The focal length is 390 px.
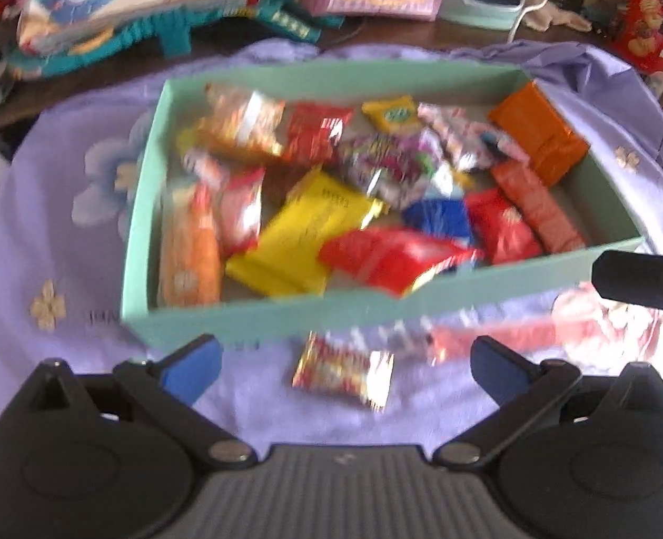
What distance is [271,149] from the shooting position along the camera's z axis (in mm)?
306

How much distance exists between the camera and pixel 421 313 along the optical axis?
0.844ft

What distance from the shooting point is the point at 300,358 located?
24.8 cm

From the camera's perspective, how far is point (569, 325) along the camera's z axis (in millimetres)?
262

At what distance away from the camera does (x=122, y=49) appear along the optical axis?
439 millimetres

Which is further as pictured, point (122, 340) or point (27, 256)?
point (27, 256)

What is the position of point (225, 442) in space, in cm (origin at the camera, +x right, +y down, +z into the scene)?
(-2.0, 3.2, 6.5)

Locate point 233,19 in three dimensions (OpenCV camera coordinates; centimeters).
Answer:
(-14.1, -34.4, 45.2)

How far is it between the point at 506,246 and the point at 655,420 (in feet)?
0.785

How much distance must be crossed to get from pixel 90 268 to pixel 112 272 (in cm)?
2.3

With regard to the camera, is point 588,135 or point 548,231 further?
point 588,135

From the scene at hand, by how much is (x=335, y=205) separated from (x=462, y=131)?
160 millimetres

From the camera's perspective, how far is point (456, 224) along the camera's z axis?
28.3cm

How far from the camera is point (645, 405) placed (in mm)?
69

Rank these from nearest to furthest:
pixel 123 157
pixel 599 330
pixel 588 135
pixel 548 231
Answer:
pixel 599 330 < pixel 548 231 < pixel 123 157 < pixel 588 135

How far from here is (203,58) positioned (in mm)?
424

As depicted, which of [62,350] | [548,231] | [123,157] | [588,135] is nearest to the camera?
[62,350]

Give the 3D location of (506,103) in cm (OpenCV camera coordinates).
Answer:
(18.9, -17.7, 36.4)

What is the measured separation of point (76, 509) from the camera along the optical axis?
0.135 feet

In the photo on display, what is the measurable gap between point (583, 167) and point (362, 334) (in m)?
0.258

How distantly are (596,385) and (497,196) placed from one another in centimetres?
26.3

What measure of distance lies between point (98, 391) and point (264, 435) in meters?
0.156

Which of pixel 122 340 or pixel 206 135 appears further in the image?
pixel 206 135
